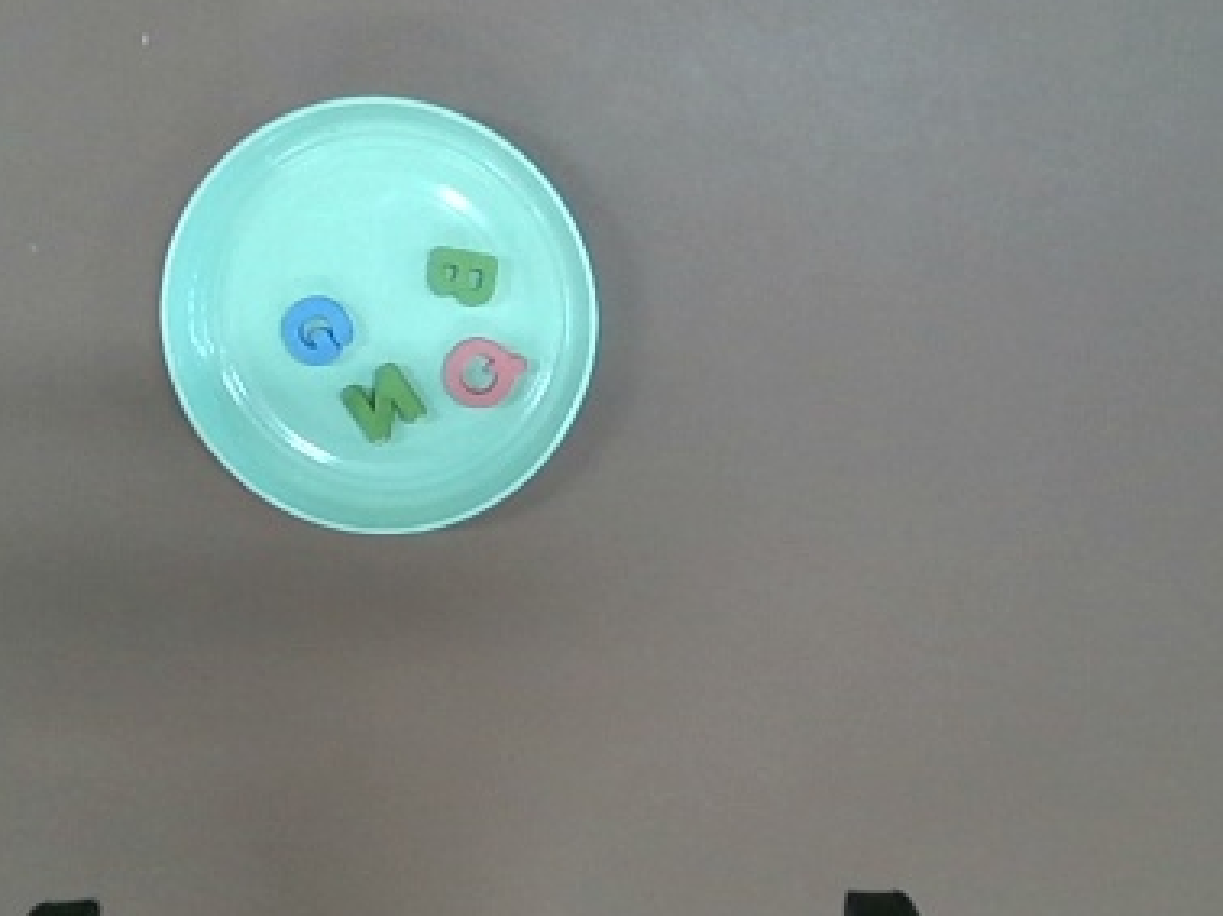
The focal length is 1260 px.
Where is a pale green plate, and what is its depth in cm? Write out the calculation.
Position in the image: (234, 399)
Edges: (222, 159), (535, 472)
Span in pixels = sqrt((535 - 222)^2 + (472 - 159)^2) = 443 px
Actual span ≈ 19.8 cm
Depth = focal length * actual span / span in pixels = 1260 * 19.8 / 443 = 56.3 cm
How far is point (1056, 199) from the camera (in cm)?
57.2
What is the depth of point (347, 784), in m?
0.64
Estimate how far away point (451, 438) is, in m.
0.60
